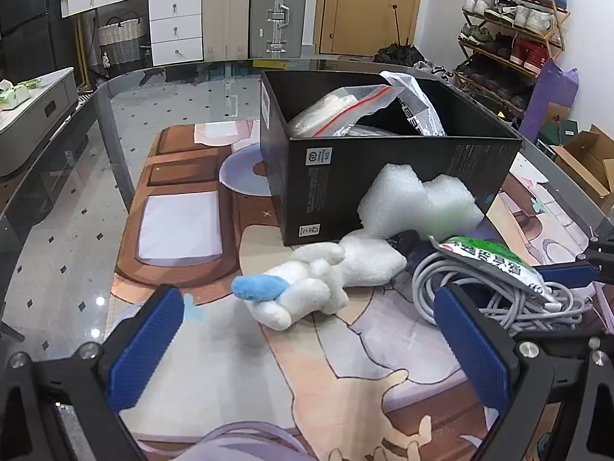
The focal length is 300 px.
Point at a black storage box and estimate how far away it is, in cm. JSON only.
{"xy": [317, 179], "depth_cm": 15.5}
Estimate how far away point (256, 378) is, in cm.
12.0
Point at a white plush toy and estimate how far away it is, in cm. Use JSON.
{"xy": [310, 283], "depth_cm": 12.5}
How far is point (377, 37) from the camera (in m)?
2.329
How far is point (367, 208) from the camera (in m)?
0.167
